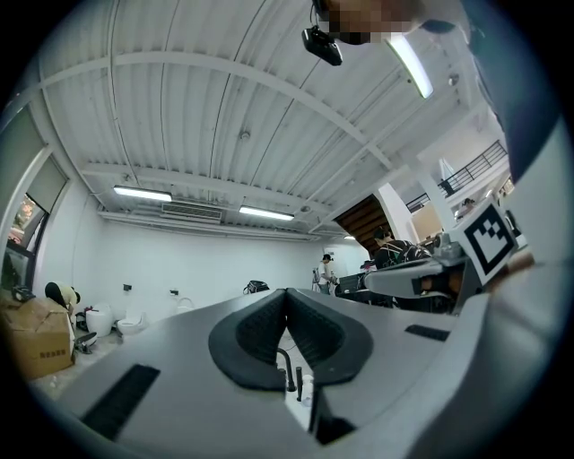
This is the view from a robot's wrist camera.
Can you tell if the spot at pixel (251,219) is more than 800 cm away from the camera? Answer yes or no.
No
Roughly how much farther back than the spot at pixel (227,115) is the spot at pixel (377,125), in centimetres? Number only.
19
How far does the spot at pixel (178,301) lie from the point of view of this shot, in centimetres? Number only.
210
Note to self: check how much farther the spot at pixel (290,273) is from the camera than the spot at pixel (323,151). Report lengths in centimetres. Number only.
189
